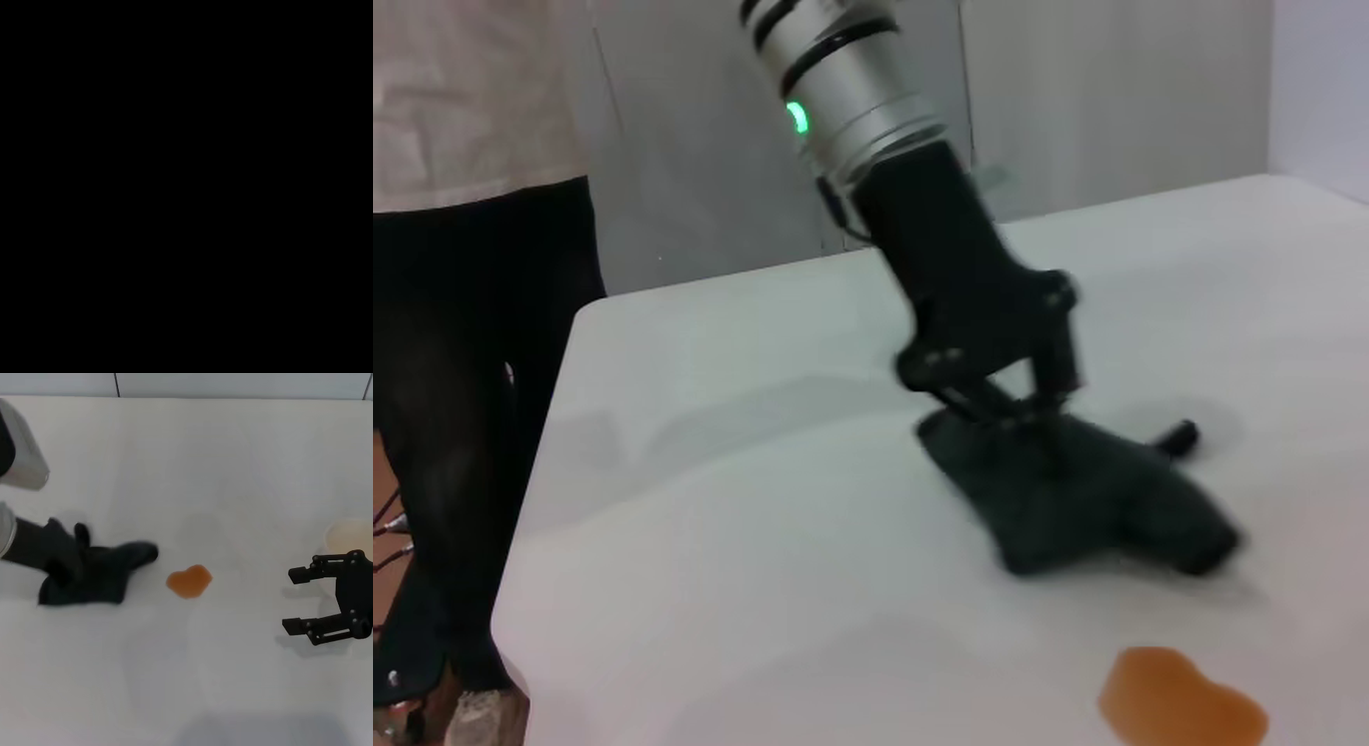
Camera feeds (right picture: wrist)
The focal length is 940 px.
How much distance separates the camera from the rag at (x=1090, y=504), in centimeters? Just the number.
37.1
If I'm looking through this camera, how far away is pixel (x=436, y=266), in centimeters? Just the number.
114.2
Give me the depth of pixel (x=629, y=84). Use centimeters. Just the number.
186.0
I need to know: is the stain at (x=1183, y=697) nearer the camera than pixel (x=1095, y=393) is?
yes
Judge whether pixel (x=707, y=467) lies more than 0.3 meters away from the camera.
yes
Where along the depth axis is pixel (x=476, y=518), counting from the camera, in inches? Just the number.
50.9
